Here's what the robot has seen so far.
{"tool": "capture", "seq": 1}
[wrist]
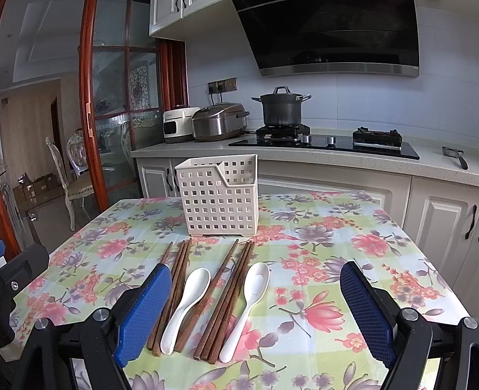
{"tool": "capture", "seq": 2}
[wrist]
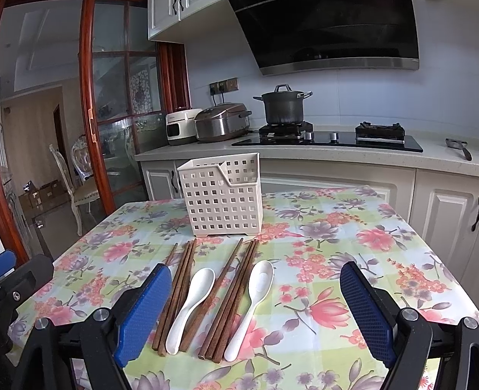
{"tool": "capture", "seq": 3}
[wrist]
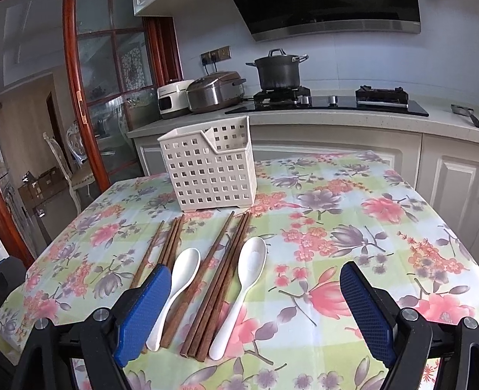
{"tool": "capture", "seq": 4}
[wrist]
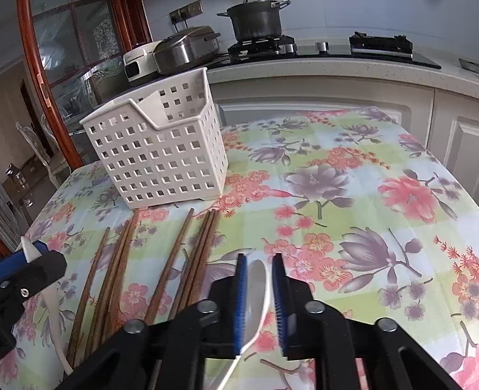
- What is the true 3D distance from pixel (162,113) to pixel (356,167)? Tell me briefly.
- About 0.264 m.
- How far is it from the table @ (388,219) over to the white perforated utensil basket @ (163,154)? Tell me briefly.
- About 0.249 m, straight-line.
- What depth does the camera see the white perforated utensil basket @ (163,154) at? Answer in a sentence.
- Its depth is about 0.251 m.
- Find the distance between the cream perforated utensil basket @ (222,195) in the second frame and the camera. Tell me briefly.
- Estimated at 0.435 m.
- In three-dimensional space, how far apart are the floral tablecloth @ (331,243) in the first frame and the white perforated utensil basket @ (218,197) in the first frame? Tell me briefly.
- Estimated: 0.227 m.
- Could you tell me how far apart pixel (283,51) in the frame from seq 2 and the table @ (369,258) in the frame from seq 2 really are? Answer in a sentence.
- They're about 1.171 m apart.
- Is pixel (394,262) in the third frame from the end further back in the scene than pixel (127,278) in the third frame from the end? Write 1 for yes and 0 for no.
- 0
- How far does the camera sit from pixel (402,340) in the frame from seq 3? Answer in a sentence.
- That's 0.052 m.
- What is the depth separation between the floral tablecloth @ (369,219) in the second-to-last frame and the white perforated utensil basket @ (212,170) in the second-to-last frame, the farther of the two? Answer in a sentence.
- The white perforated utensil basket @ (212,170) in the second-to-last frame is farther by 0.074 m.
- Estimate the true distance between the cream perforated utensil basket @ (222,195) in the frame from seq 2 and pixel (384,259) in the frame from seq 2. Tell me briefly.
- approx 0.308 m
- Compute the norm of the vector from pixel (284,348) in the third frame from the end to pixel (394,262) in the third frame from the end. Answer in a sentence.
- They're about 0.229 m apart.
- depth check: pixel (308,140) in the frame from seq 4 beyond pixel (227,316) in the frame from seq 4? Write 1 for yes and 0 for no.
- 1
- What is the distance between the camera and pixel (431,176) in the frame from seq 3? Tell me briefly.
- Roughly 0.556 m.
